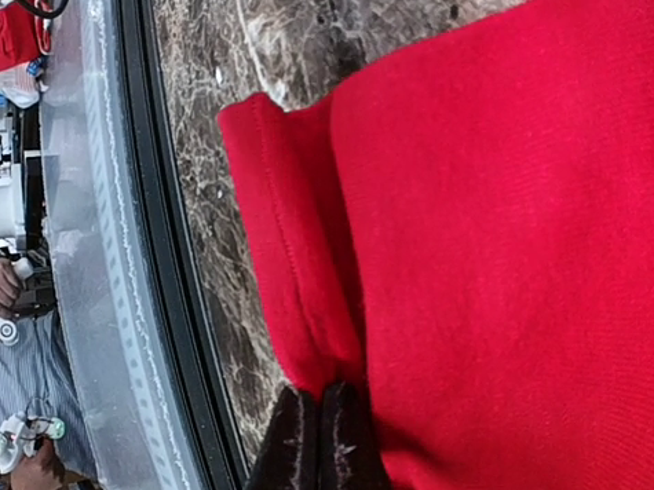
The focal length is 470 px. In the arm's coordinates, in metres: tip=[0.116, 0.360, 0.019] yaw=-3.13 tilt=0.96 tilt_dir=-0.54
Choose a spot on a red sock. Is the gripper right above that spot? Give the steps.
Red sock: pixel (510, 231)
Going straight down, the gripper lands at: (352, 398)
Gap right in the image ≈ 0.030 m
Gap up in the image ≈ 0.036 m
Image right, in the arm's axes = (cos(yaw), sin(yaw)) = (cos(-3.13), sin(-3.13)) = (-1.000, -0.012)
Image up, in the arm's axes = (-sin(yaw), cos(yaw)) = (0.012, -1.000)
Move = gap right × image right + gap up × image up = 0.030 × (-1.000, -0.012) + 0.036 × (0.012, -1.000) = (-0.030, -0.036) m
New position = tip + move = (0.116, 0.360) + (-0.030, -0.036) = (0.086, 0.324) m
Length of the move = √((-0.030)² + (-0.036)²) = 0.047 m
Lined up (within 0.02 m)? 0.047 ≥ 0.02, so no
